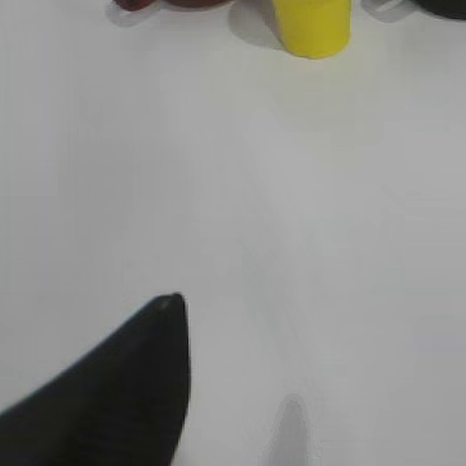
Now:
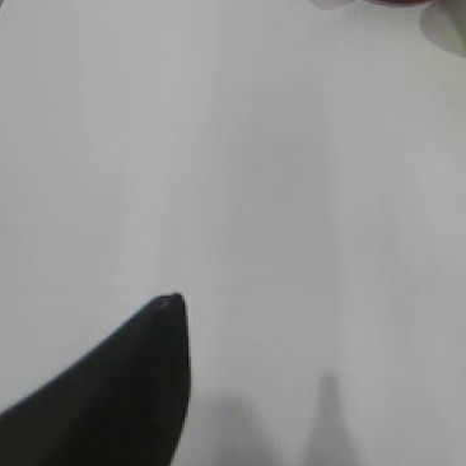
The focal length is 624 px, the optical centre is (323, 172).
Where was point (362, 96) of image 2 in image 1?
[185, 108]
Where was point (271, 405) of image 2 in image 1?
hidden
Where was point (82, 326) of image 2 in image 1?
out of view
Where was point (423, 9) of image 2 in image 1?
[229, 9]
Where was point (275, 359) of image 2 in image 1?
hidden
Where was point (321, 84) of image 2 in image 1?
[139, 105]
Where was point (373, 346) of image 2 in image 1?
[248, 359]
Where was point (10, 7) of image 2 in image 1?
out of view
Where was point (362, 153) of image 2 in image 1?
[197, 167]
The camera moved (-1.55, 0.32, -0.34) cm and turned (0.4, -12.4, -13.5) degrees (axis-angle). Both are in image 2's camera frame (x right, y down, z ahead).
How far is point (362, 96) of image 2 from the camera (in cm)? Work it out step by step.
In image 1: (185, 108)
Lens distortion: small
With the camera's turn undone = (185, 108) rotated by (-0.4, 12.4, 13.5) degrees = (339, 100)
Shift in x = 339 − 362 = -23 px
Pixels from centre = 339 − 323 = 16 px
Depth = (focal length × move right − pixels from centre × move ahead) / shift = (624 × (-1.55) − 16 × (-0.34)) / (-23) = (-967.2 − (-5.44)) / (-23) = -961.76 / (-23) = 41.8 cm
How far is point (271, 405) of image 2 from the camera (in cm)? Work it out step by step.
In image 1: hidden, so can't triangulate
Estimated depth ≈ 28.3 cm
